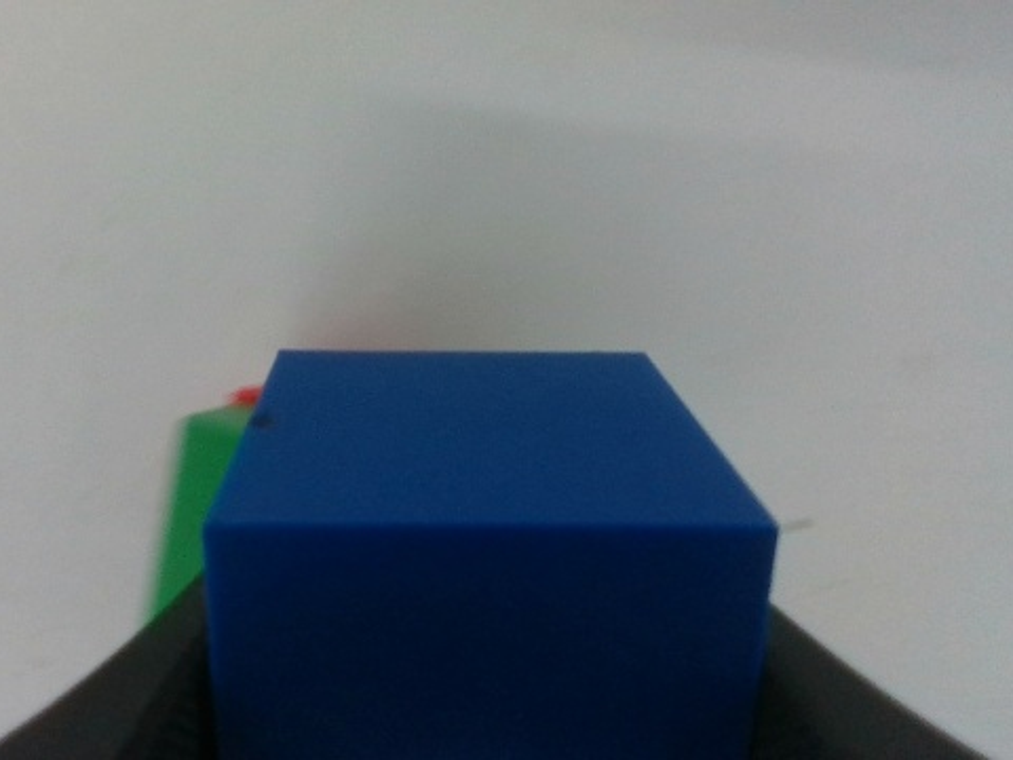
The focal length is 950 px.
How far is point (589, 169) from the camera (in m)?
0.282
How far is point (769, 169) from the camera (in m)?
0.278
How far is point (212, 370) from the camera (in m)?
0.288
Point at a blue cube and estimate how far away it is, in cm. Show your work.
Pixel: (490, 554)
Edges: (205, 555), (773, 555)
Size in pixels = 773 - 205 = 568 px
Physical size ~ 5.2 cm
Depth = focal length * physical size / size in pixels = 950 * 5.2 / 568 = 8.7 cm
